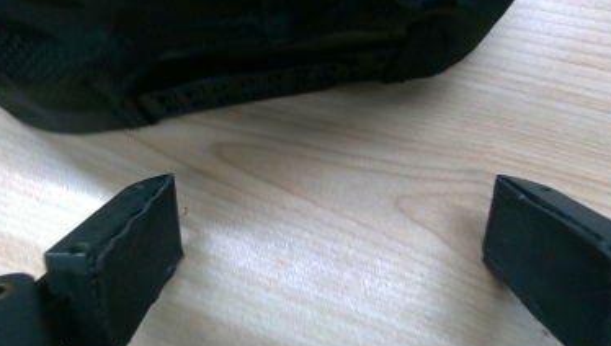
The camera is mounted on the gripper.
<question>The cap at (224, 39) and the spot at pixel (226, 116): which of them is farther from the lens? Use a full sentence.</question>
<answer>Comparing the cap at (224, 39) with the spot at pixel (226, 116), the object at greater depth is the spot at pixel (226, 116).</answer>
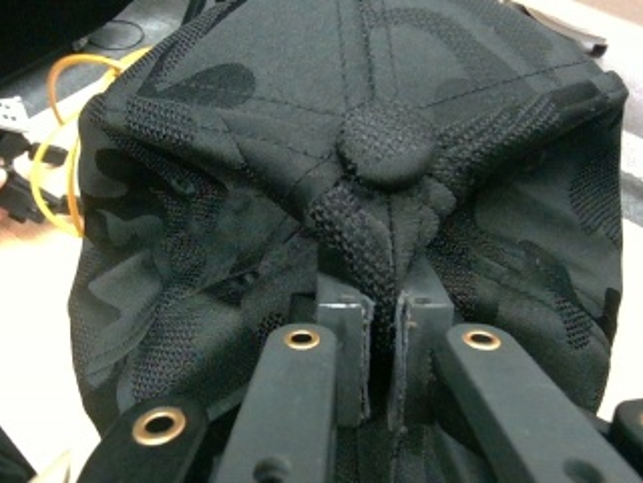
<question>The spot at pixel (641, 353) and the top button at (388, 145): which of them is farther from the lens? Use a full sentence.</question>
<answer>Comparing the spot at pixel (641, 353) with the top button at (388, 145), the object at greater depth is the spot at pixel (641, 353).</answer>
